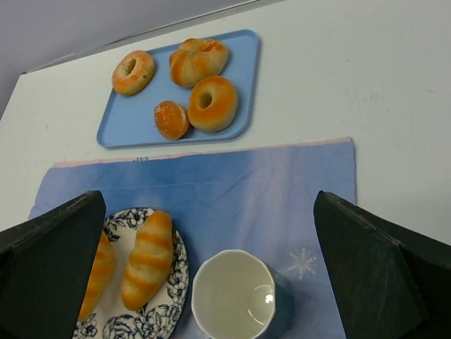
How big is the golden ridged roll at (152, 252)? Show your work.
Actual size: about 12.9 cm
Edge pixels: (134, 309), (166, 212)
Size in the image = sqrt((166 - 134)^2 + (309 - 212)^2) = 102 px
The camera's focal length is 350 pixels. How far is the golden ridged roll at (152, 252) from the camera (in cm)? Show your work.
Distance from the camera = focal length * actual size / size in the image = 350 * 12.9 / 102 = 44.3 cm
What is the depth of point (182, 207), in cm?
51.7
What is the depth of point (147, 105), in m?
0.656
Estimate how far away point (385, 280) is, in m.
0.090
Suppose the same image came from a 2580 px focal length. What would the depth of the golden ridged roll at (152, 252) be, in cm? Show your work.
Distance from the camera = focal length * actual size / size in the image = 2580 * 12.9 / 102 = 326.3 cm
